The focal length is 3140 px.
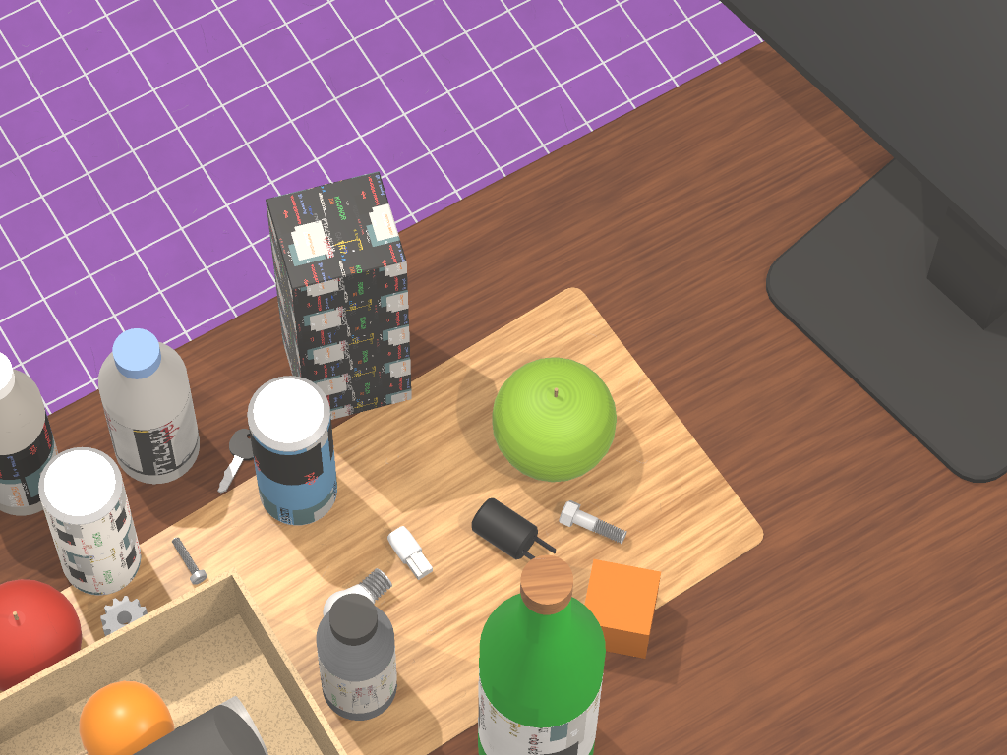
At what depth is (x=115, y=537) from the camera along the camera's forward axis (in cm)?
201.6

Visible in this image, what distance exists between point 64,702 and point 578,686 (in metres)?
0.38

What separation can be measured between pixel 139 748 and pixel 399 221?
1.35m

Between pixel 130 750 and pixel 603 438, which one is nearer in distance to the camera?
pixel 130 750

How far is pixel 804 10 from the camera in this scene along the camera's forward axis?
204.5cm

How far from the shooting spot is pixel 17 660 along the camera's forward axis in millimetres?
2008

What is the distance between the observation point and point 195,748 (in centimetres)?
189.6

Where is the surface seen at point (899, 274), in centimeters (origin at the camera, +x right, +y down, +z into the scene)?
(27.6, -7.2, 219.1)

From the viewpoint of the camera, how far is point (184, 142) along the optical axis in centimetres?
327.3

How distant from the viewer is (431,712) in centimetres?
206.1

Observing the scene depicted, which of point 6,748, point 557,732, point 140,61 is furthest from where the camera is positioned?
point 140,61

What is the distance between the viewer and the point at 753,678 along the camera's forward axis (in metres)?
2.08

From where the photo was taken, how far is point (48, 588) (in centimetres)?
203.6

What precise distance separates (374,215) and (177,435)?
21.6cm

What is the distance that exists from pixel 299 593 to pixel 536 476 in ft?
0.58

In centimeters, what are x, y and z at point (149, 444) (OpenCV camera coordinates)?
(-23.3, 4.4, 206.8)

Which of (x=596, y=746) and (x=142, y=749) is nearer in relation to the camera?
(x=142, y=749)
